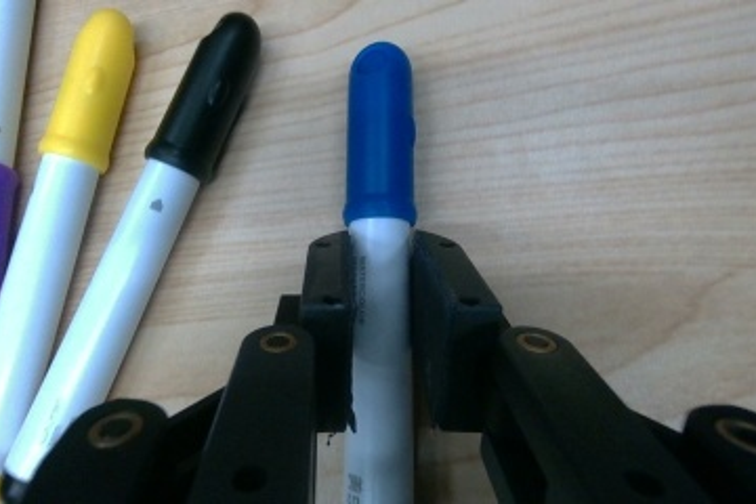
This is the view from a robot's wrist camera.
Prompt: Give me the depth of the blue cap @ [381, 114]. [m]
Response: Maybe 0.093 m.

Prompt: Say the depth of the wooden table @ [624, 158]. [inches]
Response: About 4.3 in from the camera.

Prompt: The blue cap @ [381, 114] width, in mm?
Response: It's about 14 mm across.

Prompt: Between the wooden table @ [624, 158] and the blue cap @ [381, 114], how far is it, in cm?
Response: Roughly 6.3 cm.

